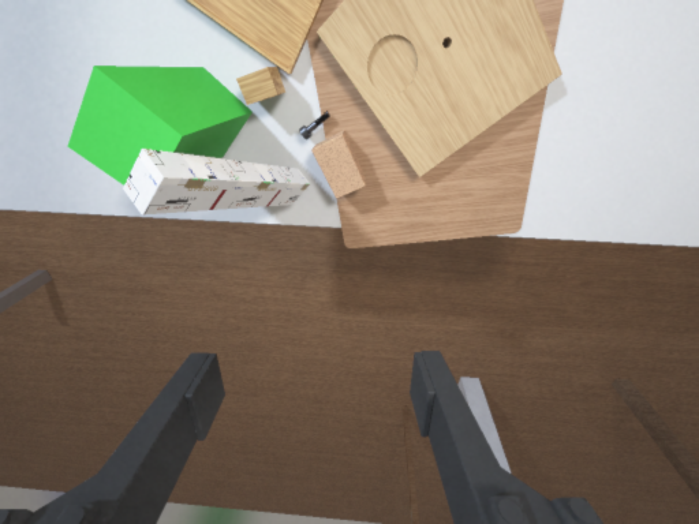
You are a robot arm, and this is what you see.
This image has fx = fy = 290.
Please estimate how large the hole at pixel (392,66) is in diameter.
~5.2 cm
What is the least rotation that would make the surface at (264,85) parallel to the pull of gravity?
~89°
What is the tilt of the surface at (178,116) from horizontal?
~90°
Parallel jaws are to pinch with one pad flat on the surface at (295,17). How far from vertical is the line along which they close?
~0°
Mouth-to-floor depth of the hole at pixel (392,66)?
~0.4 cm
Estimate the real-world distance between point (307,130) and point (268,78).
~6.6 cm
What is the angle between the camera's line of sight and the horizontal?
~56°
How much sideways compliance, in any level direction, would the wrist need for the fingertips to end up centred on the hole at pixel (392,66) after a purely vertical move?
~10.7 cm
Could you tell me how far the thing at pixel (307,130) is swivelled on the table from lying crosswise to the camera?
~36°
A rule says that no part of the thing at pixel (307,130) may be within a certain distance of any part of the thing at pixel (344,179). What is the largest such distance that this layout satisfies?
~1.0 cm
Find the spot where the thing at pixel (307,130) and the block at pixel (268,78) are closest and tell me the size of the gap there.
~3.9 cm
